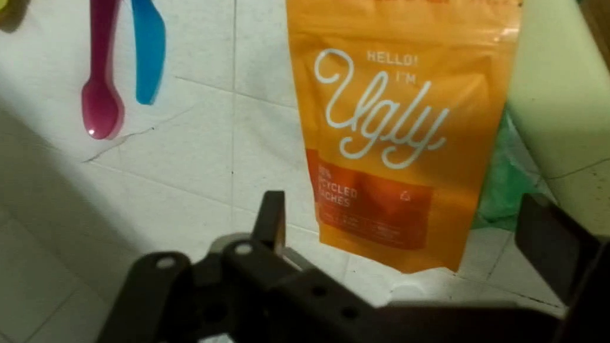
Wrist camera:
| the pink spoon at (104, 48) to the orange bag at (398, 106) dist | 22.4 centimetres |
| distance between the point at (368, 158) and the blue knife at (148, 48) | 18.2 centimetres |
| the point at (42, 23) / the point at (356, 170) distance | 26.7 centimetres |
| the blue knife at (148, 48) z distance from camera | 31.7 centimetres |
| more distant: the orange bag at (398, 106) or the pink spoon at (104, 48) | The pink spoon |
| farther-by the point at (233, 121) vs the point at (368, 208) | 5.9 centimetres |
